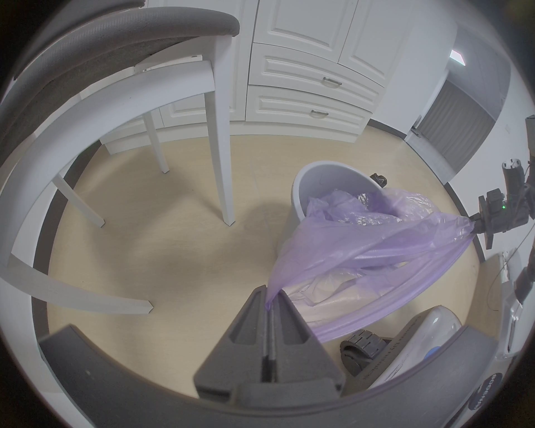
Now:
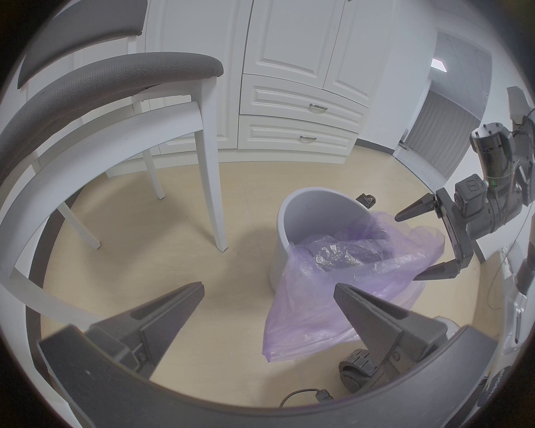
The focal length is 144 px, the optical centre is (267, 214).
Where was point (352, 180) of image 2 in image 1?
[362, 160]
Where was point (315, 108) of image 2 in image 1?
[329, 82]
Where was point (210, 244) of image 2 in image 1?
[217, 217]
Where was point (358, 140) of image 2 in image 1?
[370, 121]
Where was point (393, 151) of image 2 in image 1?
[405, 136]
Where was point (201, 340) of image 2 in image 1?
[207, 314]
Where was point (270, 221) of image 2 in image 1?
[279, 195]
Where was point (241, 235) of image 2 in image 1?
[248, 209]
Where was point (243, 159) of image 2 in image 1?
[251, 132]
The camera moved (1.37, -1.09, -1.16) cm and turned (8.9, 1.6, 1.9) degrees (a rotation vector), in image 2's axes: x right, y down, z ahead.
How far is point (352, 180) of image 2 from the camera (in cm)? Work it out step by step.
Same point in image 1: (362, 160)
Lens distortion: too large to triangulate
Depth by eye ≈ 86.1 cm
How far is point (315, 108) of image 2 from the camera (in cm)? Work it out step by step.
Same point in image 1: (329, 82)
Lens distortion: too large to triangulate
Depth by eye ≈ 62.4 cm
